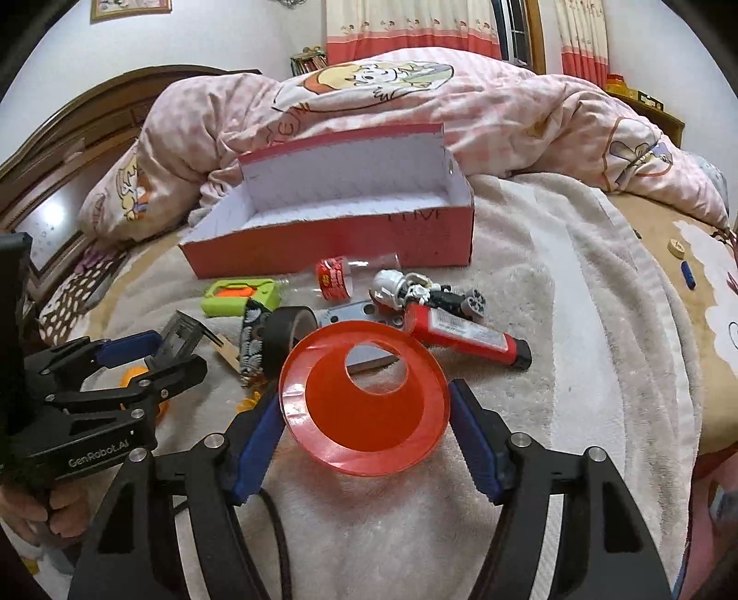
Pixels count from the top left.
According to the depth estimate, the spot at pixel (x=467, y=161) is 30.4 cm from the camera.
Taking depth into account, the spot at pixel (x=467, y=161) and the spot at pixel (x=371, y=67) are 31.5 cm apart.
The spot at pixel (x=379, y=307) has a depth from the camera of 17.2 cm.
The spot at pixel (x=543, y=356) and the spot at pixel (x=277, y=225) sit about 21.6 cm from each other.
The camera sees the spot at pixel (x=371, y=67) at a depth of 39.4 cm.
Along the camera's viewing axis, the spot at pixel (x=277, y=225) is 21.4 cm out.
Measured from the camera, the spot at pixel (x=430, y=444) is 9.2 cm away.
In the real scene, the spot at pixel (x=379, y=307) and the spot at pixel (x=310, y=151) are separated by 26.0 cm, point to point.
